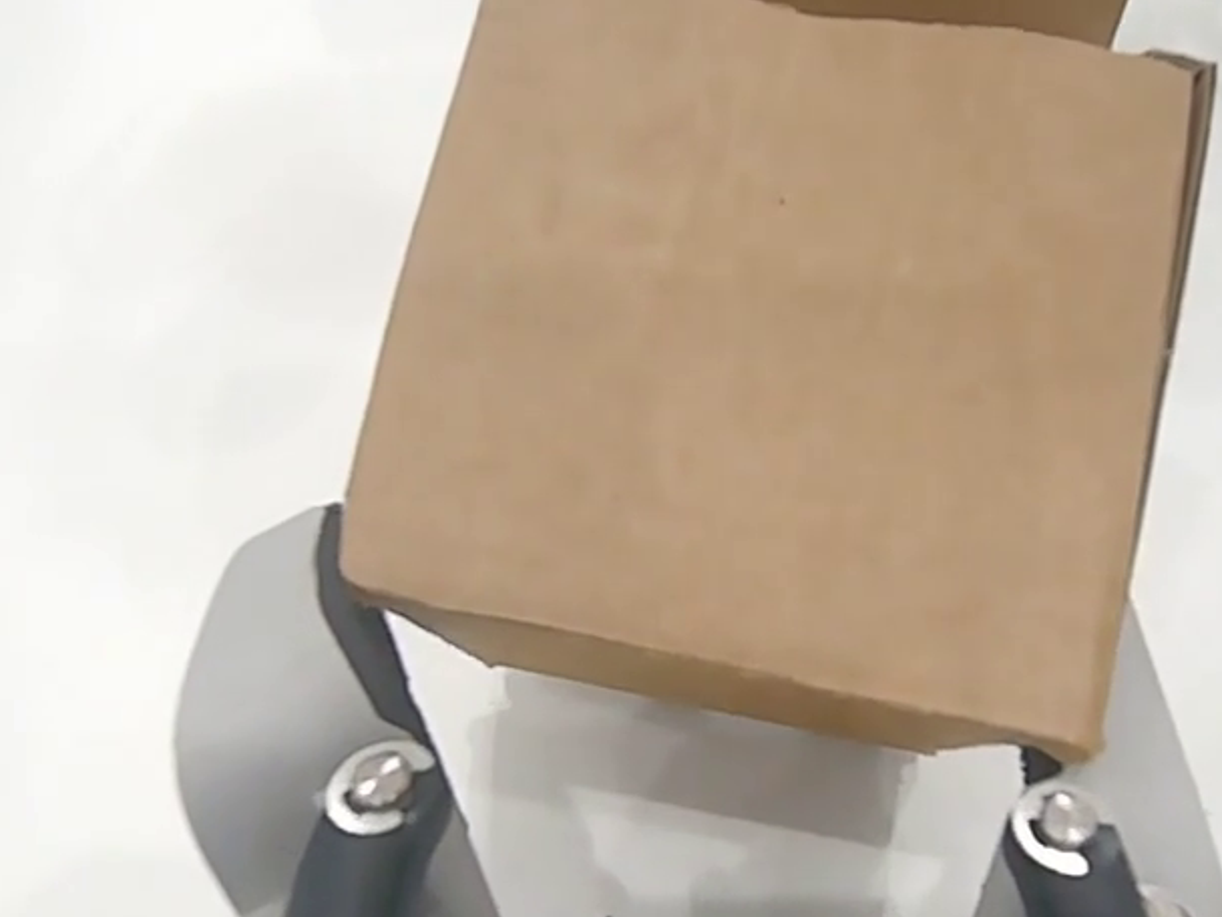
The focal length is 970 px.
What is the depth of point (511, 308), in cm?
9.8
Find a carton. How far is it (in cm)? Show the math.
Location: (778, 356)
Opposite edges: (448, 115), (1183, 264)
Span in pixels = √((1183 − 448)² + (264 − 115)²) = 750 px
Real span ≈ 7.9 cm
Distance = focal length × real span / span in pixels = 970 × 7.9 / 750 = 10.2 cm
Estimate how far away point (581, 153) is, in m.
0.101
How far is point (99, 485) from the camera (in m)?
0.197
